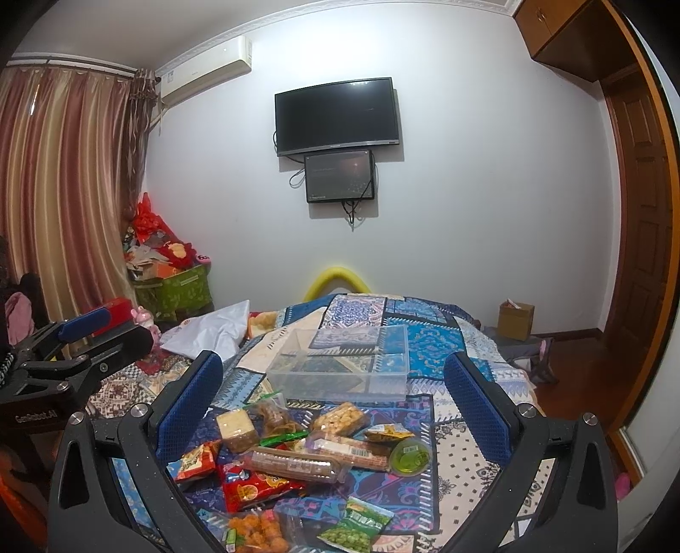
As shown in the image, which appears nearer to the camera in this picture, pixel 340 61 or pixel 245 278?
pixel 340 61

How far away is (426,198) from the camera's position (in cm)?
138.0

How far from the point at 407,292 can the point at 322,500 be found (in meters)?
1.42

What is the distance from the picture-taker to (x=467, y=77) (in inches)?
42.32

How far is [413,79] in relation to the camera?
117.1 centimetres

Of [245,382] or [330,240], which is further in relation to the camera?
[330,240]

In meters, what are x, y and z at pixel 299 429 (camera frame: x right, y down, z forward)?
(-0.054, 0.238, 0.379)

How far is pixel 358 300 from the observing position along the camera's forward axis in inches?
32.58

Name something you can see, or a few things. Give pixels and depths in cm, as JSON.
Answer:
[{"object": "cardboard box", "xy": [517, 319], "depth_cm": 114.5}, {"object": "green jelly cup", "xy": [410, 457], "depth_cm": 27.9}]

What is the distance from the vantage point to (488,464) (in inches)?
9.70

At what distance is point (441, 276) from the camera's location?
1.49 metres

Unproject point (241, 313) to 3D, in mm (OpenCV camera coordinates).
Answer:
(-402, 137, 1103)

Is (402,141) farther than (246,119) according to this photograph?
No

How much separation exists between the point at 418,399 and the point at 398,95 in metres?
1.56

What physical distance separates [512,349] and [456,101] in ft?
4.73

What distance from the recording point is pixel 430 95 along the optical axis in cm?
118.2

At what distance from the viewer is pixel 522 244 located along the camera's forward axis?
4.270 ft

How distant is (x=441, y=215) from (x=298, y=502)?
148.4 cm
